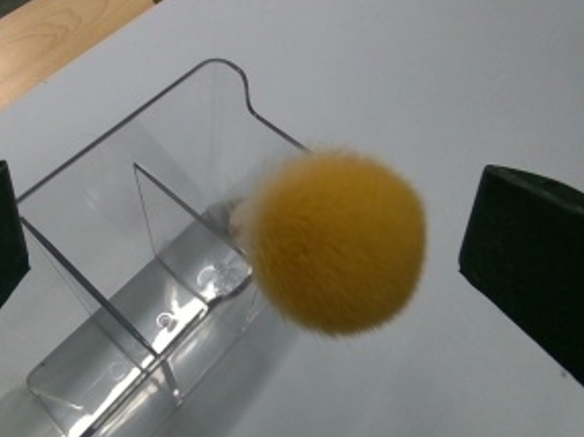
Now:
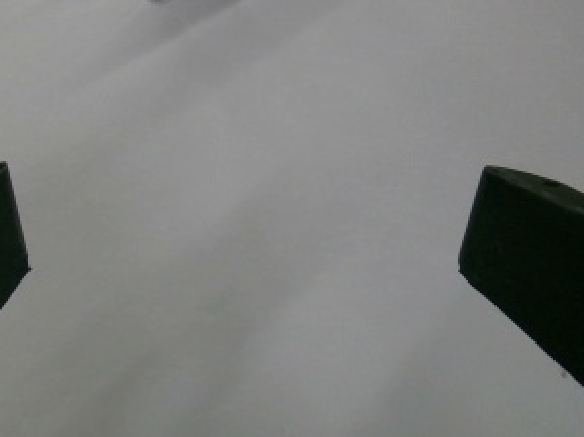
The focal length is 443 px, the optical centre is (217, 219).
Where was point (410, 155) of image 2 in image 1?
out of view
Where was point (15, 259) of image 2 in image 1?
on the gripper
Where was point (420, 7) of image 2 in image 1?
[470, 387]
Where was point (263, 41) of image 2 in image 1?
out of view
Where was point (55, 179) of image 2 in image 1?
out of view
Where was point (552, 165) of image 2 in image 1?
out of view
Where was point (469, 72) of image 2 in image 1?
out of view
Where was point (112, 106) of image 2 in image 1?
out of view
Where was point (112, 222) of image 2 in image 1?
out of view
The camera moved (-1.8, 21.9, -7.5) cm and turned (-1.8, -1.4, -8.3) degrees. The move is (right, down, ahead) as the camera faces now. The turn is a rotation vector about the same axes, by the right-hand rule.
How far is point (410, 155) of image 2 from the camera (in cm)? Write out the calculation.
In image 1: out of view, so can't triangulate
Depth ≈ 22.0 cm
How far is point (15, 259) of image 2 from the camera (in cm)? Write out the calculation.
In image 1: it moves with the camera, so can't triangulate
Depth ≈ 8.6 cm
